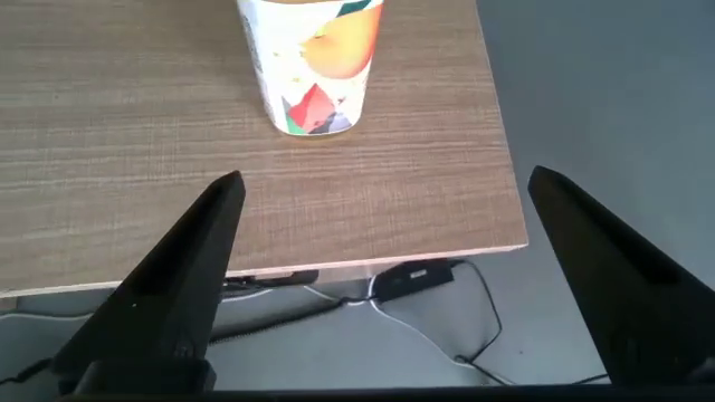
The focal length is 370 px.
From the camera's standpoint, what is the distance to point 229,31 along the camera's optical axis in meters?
0.243

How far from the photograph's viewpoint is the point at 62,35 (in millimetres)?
231

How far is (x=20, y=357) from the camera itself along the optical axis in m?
0.757

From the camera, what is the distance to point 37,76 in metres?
0.222

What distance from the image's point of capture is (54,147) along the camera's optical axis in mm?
212

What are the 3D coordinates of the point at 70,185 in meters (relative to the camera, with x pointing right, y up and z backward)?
(-0.163, 0.006, -0.207)

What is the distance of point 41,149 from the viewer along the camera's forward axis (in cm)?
21.1

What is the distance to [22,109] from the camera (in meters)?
0.216

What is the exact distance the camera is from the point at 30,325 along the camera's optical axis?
772mm

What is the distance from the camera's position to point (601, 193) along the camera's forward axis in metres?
1.048
